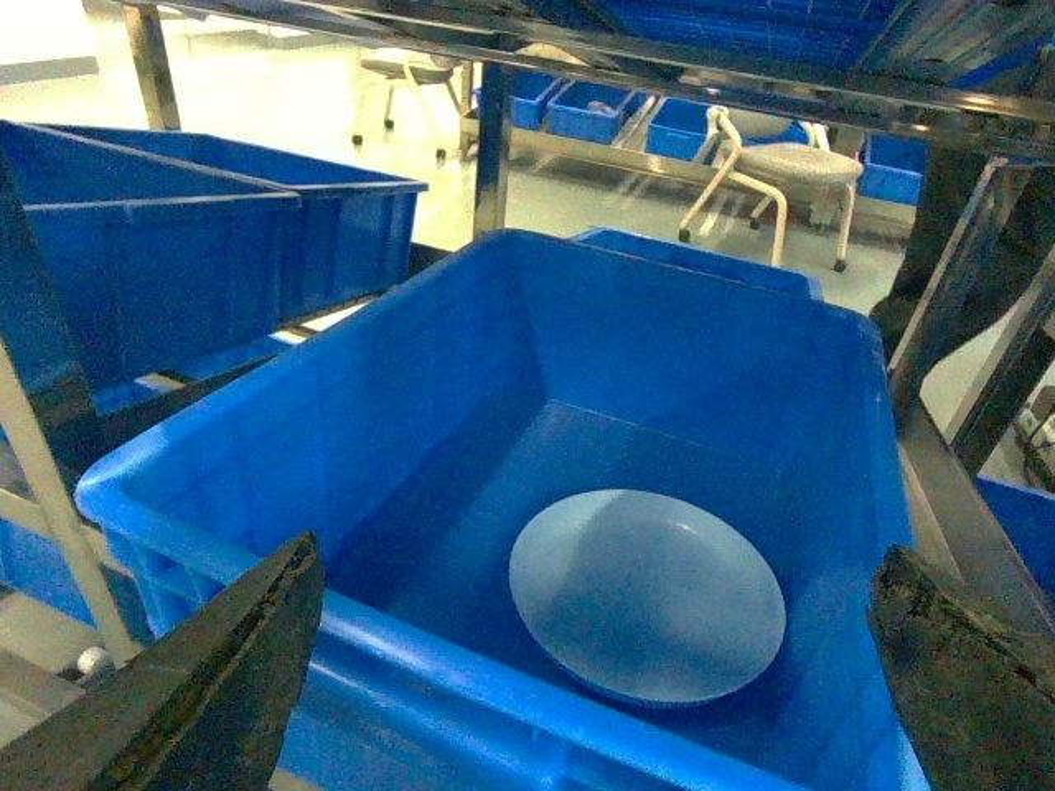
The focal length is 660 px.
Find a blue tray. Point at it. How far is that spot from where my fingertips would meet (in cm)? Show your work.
Where the fingertips would meet: pixel (595, 559), depth: about 10.1 cm
Blue tray: pixel (429, 569), depth: about 46.2 cm
Forward = object depth - fingertip depth = 46.2 - 10.1 = 36.1 cm
Right of the fingertips: about -8.4 cm
Down from the fingertips: about 8.8 cm
Total distance = sqrt(forward^2 + right^2 + down^2) = sqrt(36.1^2 + (-8.4)^2 + 8.8^2) = 38.1 cm
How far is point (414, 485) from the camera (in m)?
0.531
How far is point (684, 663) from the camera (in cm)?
41.6
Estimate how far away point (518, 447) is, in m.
0.593
